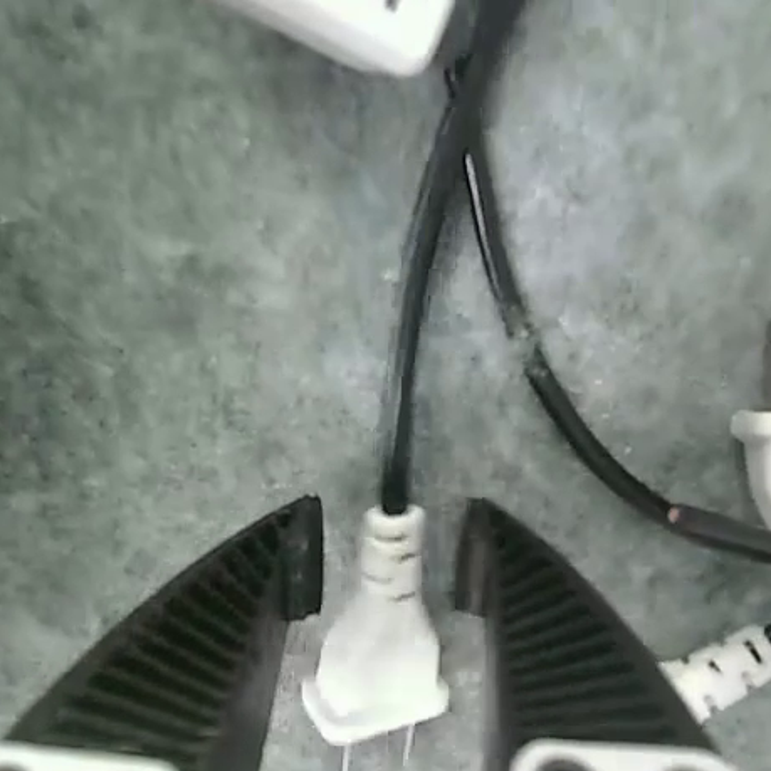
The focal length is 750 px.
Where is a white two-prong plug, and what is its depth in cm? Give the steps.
Position in the image: (378, 645)
Opposite edges: (319, 651), (435, 634)
Size in the image = √((435 − 319)² + (651 − 634)²) = 117 px
Physical size ≈ 2.2 cm
Depth = focal length × physical size / size in the image = 750 × 2.2 / 117 = 14.1 cm
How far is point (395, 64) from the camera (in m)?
0.10
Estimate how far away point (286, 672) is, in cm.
14.2
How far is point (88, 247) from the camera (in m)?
0.12
